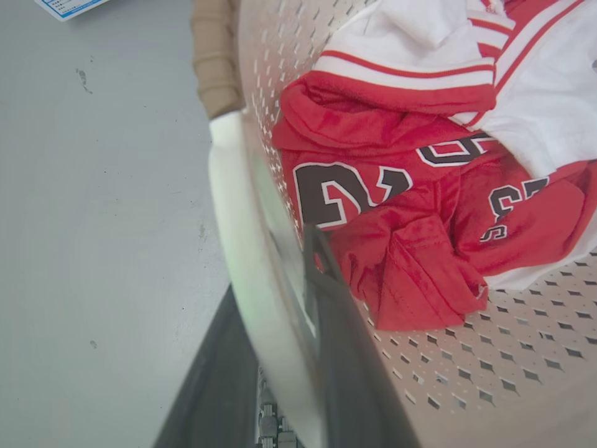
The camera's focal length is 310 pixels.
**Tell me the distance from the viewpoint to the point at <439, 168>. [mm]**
It's roughly 208mm from the lens.

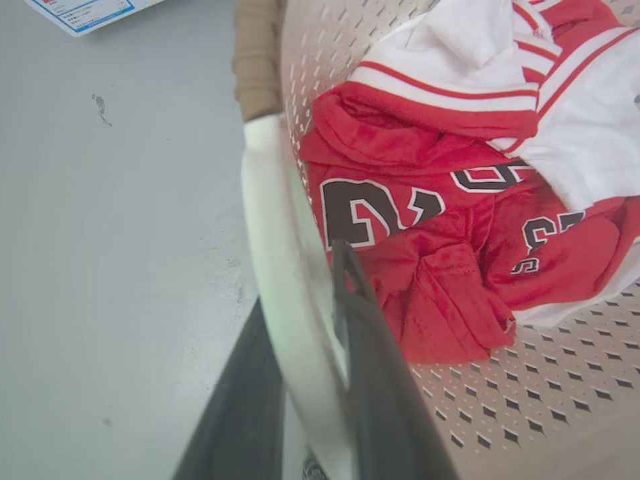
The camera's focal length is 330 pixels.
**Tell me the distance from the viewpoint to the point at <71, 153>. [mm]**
It's roughly 385mm from the lens.

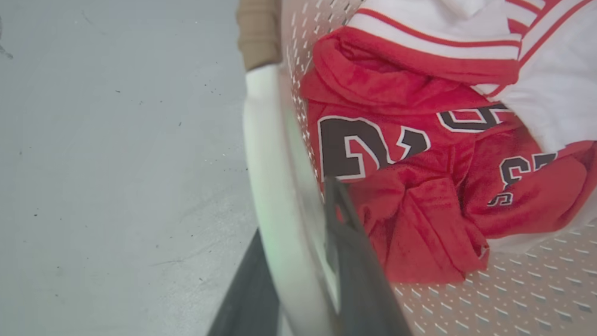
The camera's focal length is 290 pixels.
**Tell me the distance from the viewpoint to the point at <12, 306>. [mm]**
It's roughly 251mm from the lens.

